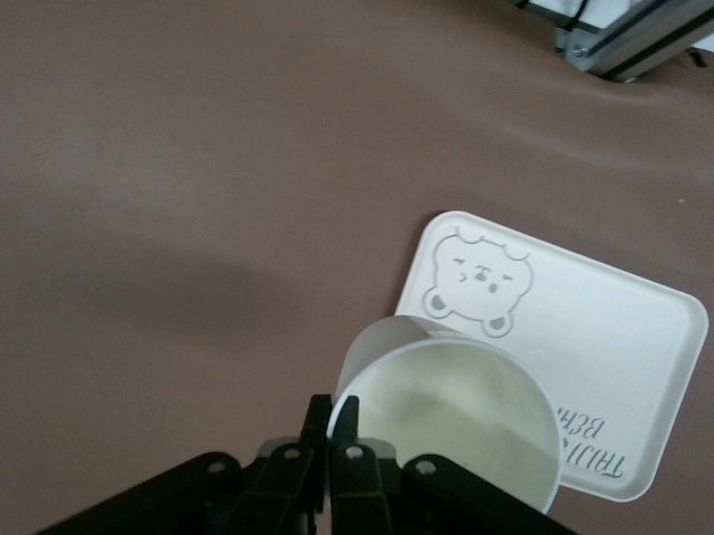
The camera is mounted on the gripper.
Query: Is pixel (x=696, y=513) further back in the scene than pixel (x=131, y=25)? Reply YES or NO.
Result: YES
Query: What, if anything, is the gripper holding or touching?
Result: The gripper is holding a white cup by its rim.
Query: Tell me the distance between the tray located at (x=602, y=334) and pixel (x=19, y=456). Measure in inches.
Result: approximately 22.2 in
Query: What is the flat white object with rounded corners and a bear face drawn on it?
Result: A tray
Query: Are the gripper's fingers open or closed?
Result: Nearly closed
